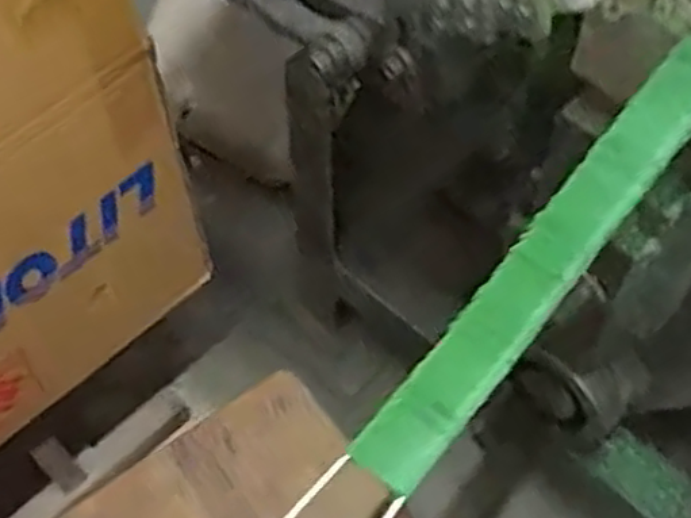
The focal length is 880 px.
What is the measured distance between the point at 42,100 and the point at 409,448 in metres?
0.385

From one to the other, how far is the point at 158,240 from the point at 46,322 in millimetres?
126

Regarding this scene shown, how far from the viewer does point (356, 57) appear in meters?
0.675

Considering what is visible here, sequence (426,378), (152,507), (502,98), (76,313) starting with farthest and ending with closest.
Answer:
(502,98) > (76,313) > (152,507) > (426,378)

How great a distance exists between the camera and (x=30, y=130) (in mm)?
627

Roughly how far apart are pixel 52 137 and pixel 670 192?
1.446ft

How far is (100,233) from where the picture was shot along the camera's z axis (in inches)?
29.68

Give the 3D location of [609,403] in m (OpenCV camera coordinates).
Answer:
(0.244, 0.135, 0.814)

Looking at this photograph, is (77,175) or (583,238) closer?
(583,238)

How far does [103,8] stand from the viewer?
622 millimetres

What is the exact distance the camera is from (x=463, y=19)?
1.851 feet

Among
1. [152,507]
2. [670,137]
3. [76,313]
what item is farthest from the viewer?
[76,313]

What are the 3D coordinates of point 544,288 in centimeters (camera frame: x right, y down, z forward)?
(9.8, 1.5, 43.6)

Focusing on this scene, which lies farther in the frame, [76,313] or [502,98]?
[502,98]

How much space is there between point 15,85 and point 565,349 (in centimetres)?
50.9

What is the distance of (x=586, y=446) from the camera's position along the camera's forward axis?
0.850m

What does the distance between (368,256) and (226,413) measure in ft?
1.757

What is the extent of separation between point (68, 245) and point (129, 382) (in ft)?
1.444

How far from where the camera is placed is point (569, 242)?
17.61 inches

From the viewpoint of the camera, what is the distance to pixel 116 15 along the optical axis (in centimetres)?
63.5

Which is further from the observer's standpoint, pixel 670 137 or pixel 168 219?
pixel 168 219

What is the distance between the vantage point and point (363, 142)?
110.4 centimetres

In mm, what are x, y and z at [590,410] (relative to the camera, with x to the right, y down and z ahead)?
(229, 143, 823)
